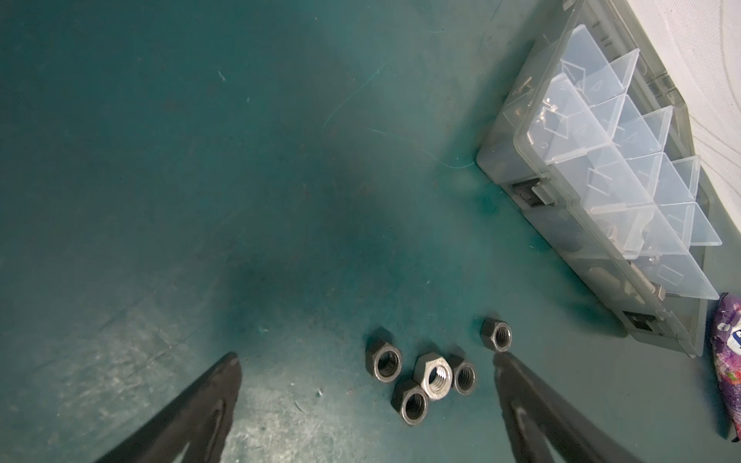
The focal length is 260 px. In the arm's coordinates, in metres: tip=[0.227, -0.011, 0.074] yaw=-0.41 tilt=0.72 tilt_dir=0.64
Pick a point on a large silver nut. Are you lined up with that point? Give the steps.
Large silver nut: pixel (433, 373)
Spot straight below the gripper: (317, 331)
Offset right in the image: about 0.084 m
Offset up in the image: about -0.035 m
Image right, in the arm's axes = (cos(yaw), sin(yaw)) = (cos(-0.41), sin(-0.41)) = (0.917, -0.399)
Image up, in the arm's axes = (-sin(yaw), cos(yaw)) = (0.399, 0.917)
Move = offset right * image right + offset up * image up = 0.084 * (0.917, -0.399) + (-0.035) * (0.399, 0.917) = (0.063, -0.066) m
New position = tip + move = (0.227, -0.011) + (0.063, -0.066) = (0.290, -0.077) m
Distance to move = sqrt(0.063^2 + (-0.066)^2) = 0.091 m
Lined up (within 0.02 m)? 0.091 >= 0.02, so no
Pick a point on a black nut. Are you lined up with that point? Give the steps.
Black nut: pixel (464, 372)
Spot straight below the gripper: (317, 331)
Offset right in the image: about 0.109 m
Offset up in the image: about -0.037 m
Image right, in the arm's axes = (cos(yaw), sin(yaw)) = (cos(-0.41), sin(-0.41)) = (0.917, -0.399)
Image up, in the arm's axes = (-sin(yaw), cos(yaw)) = (0.399, 0.917)
Move = offset right * image right + offset up * image up = 0.109 * (0.917, -0.399) + (-0.037) * (0.399, 0.917) = (0.085, -0.077) m
New position = tip + move = (0.227, -0.011) + (0.085, -0.077) = (0.312, -0.088) m
Distance to move = sqrt(0.085^2 + (-0.077)^2) = 0.115 m
Lined up (within 0.02 m)? 0.115 >= 0.02, so no
